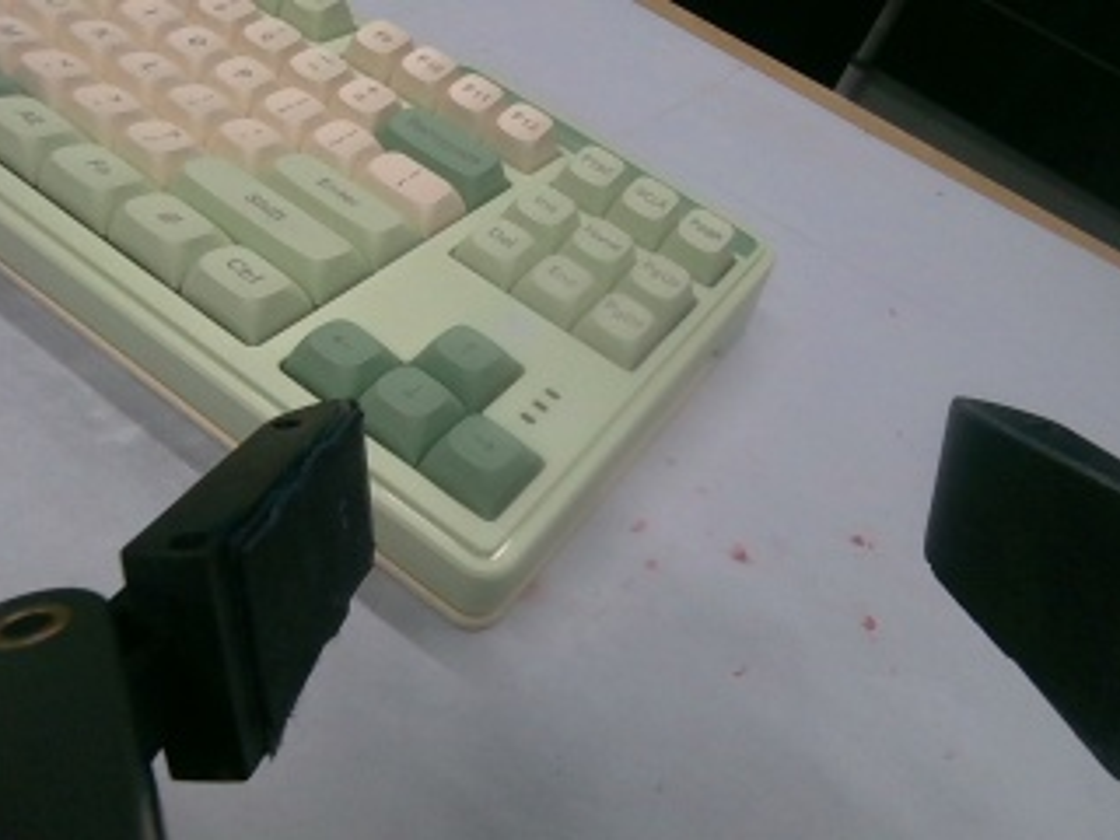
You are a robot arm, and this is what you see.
Operator: With an aperture of 0.03 m, is the gripper wide enough for the Ctrl key @ (243, 292)? (yes/no)
Robot: yes
Operator: the move from the Ctrl key @ (243, 292) to the keyboard @ (309, 218) in camera left/right, up/down, forward/back?
Robot: 0.007 m right, 0.021 m up and 0.020 m forward
